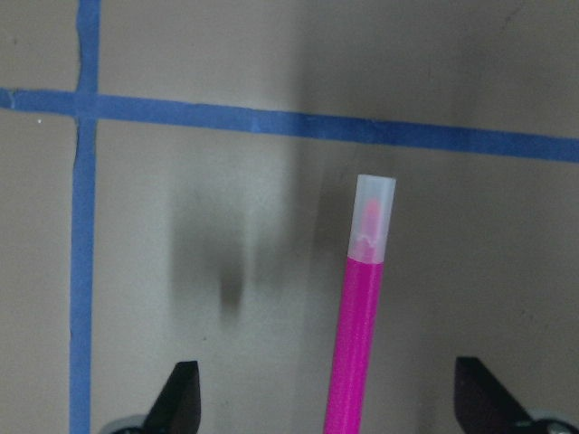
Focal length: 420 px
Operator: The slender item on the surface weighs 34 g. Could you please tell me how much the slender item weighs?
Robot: 34 g
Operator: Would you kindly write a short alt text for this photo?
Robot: A magenta pen-like stick with a translucent end lies on a grey surface marked with blue lines.
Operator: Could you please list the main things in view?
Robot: Magenta pen-like stick, blue lines, grey surface, dark gripper tips
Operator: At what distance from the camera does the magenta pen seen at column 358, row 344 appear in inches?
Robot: About 7.4 in.
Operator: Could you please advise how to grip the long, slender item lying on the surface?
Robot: Gently, across its narrow sides
